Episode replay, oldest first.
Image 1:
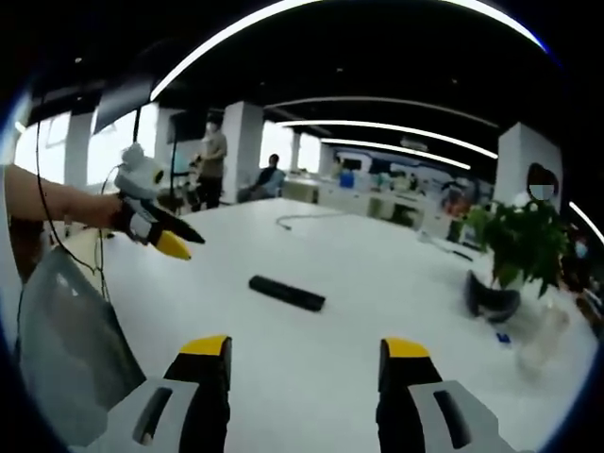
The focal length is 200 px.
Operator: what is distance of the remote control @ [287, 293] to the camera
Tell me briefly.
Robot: Approximately 35.5 cm.
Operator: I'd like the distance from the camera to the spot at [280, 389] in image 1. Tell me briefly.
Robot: Maybe 18.6 cm.
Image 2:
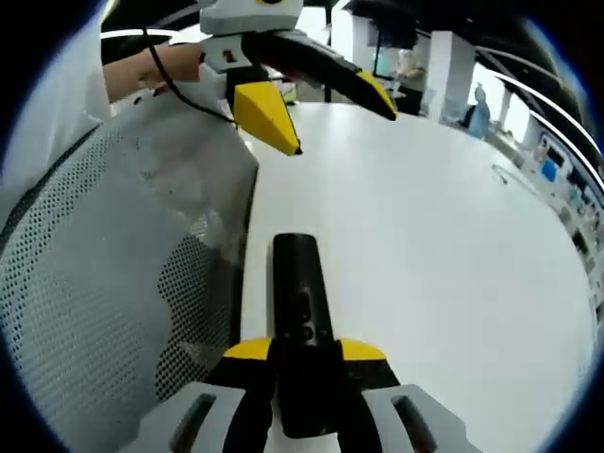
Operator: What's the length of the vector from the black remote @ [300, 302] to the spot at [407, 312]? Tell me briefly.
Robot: It's about 8.6 cm.
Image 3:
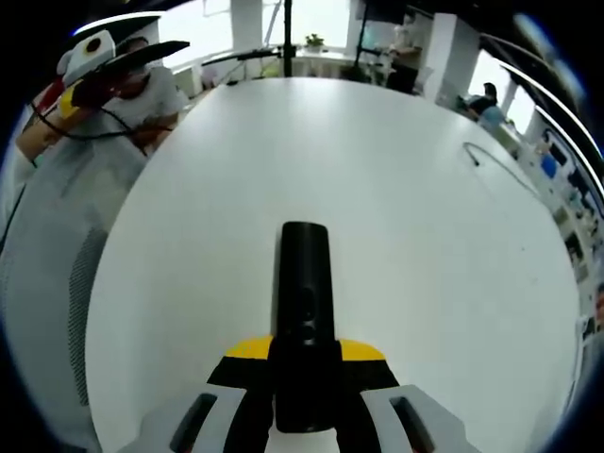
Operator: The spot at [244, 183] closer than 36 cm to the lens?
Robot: Yes.
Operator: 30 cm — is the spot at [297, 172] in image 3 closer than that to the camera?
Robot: Yes.
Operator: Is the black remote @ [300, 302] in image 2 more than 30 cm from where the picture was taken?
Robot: No.
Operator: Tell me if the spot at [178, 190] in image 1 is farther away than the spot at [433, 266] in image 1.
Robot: Yes.
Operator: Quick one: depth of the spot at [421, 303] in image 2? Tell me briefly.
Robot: About 14.0 cm from the camera.
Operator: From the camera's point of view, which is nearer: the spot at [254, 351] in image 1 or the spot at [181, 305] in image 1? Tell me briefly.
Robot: That's the spot at [254, 351] in image 1.
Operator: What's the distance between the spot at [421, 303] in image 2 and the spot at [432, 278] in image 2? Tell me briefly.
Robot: Around 3.2 cm, point to point.
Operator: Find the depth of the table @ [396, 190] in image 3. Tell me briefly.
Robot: The depth is 20.8 cm.
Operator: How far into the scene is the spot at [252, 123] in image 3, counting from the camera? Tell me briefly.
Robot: 28.7 cm from the camera.
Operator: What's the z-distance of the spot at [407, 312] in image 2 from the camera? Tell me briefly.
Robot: Approximately 13.6 cm.
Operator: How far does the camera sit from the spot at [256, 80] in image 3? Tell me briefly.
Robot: 48.9 cm, roughly.
